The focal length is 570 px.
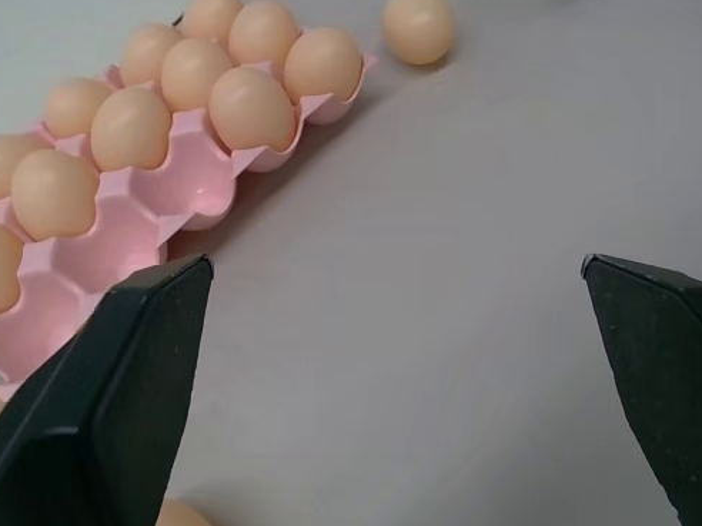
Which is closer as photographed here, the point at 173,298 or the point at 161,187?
the point at 173,298

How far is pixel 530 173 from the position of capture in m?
0.254

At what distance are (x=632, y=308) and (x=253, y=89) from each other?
0.675 ft

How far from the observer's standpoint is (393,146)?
28.0 cm

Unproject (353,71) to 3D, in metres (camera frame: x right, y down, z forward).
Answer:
(0.001, -0.094, 0.271)

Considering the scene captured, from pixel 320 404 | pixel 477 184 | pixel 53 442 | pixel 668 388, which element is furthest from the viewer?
pixel 477 184

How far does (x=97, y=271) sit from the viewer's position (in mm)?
249

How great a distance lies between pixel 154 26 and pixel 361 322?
20.1 cm

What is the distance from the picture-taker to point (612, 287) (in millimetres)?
94

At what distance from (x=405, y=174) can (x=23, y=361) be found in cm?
18.9

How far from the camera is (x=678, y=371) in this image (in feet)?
0.251

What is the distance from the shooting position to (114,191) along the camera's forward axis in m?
0.250

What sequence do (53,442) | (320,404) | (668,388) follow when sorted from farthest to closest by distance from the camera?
(320,404), (668,388), (53,442)

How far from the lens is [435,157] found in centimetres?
27.0

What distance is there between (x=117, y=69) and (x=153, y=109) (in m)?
0.067

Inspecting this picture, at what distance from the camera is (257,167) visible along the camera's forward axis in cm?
26.9

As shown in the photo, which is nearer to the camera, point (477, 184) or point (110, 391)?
point (110, 391)

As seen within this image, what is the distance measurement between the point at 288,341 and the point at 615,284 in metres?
0.158

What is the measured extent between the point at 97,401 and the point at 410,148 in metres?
0.234

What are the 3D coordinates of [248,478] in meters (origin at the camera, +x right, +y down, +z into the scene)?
(-0.037, 0.078, 0.203)

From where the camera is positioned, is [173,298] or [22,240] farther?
[22,240]

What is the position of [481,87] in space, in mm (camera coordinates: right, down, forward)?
(68, -92, 290)

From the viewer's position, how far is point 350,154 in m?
0.283
